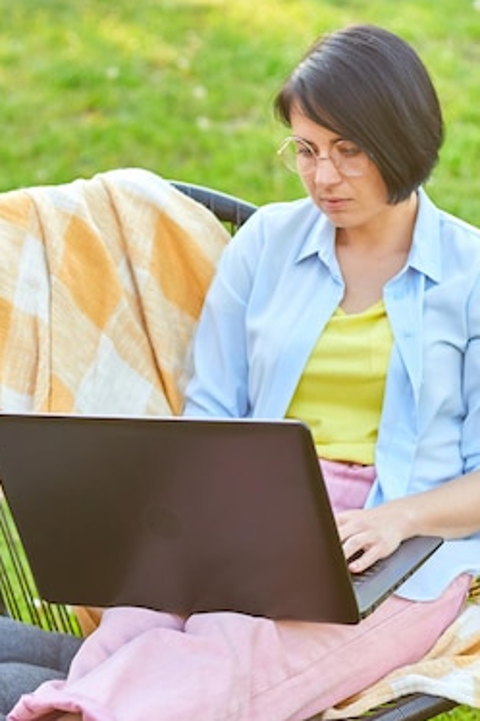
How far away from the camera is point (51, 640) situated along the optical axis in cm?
258

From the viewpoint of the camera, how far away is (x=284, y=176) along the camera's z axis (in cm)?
575

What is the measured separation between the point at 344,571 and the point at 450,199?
11.3 feet

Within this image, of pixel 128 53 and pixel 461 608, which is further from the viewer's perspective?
pixel 128 53

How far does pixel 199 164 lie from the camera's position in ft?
19.3

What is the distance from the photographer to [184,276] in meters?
2.91

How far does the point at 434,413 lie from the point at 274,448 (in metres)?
0.54

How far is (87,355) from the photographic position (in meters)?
2.85

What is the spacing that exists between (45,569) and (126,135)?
3950 mm

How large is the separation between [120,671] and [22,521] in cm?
27

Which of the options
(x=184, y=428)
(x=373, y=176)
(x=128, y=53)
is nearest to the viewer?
(x=184, y=428)

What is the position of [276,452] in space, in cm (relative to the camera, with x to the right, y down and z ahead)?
(4, 11, 208)

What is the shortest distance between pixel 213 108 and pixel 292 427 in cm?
460

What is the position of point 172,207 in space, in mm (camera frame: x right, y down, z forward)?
(-112, -255, 2915)

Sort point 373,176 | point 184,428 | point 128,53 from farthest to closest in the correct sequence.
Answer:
point 128,53 → point 373,176 → point 184,428

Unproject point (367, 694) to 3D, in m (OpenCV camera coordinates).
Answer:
(0.18, 0.46, 2.38)

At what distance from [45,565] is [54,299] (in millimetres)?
587

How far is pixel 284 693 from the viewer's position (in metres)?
2.32

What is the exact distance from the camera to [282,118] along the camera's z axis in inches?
101

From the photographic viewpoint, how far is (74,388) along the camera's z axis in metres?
2.83

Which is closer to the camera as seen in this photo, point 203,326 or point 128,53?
point 203,326

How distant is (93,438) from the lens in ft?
7.15
